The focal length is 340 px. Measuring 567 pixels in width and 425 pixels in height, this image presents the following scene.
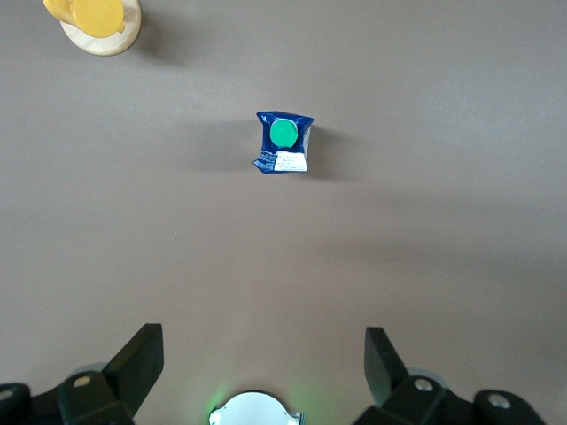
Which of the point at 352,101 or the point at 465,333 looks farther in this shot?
the point at 465,333

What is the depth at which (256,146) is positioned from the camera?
23.65 inches

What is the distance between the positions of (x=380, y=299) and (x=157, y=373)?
57.3 cm

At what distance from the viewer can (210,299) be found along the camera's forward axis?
0.667 m

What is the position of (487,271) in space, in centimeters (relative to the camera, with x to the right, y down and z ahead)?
(37.8, 10.4, 64.0)

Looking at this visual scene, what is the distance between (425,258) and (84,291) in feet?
2.166

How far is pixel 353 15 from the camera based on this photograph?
1.813ft

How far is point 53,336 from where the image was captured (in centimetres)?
69.2

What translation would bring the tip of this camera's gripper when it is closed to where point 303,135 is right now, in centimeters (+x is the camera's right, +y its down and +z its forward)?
(3.1, -15.8, 24.2)

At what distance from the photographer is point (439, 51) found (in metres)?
0.561

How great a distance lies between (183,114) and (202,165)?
9.1cm

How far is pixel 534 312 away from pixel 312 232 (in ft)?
1.508

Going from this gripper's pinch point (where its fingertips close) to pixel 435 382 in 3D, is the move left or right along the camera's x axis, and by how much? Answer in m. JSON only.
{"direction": "right", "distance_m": 0.056}

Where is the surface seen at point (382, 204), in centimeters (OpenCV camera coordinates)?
(17.3, -2.2, 61.8)

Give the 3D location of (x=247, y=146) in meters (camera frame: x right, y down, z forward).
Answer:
(-0.068, -0.122, 0.601)

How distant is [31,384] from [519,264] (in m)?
1.011

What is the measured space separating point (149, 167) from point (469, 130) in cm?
56.4

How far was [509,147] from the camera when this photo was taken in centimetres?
59.1

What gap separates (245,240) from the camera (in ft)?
2.097

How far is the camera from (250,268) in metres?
0.651

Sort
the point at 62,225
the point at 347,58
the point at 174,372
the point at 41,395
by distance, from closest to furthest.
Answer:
the point at 41,395 → the point at 347,58 → the point at 62,225 → the point at 174,372

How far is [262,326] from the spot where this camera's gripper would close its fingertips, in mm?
537

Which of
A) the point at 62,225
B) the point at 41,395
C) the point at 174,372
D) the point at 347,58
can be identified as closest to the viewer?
the point at 41,395

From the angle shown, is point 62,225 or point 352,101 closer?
point 352,101

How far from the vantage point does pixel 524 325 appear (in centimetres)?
66.3

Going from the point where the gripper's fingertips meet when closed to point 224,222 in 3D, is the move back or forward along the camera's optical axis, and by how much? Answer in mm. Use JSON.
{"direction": "forward", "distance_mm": 468}

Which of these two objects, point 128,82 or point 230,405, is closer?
point 128,82
